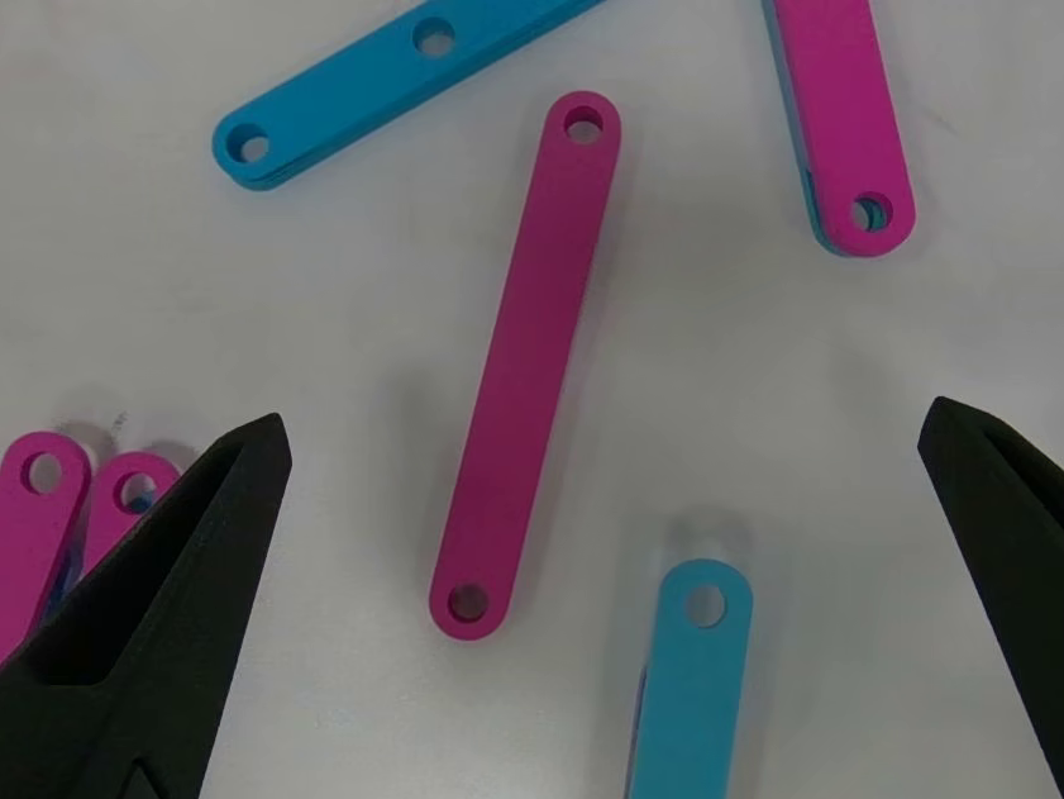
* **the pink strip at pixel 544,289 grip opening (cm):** 1.8
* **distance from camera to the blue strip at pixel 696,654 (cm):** 17.5
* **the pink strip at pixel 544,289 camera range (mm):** 188
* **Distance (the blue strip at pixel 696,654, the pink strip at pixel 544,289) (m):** 0.087
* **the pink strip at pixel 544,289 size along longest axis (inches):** 5.0
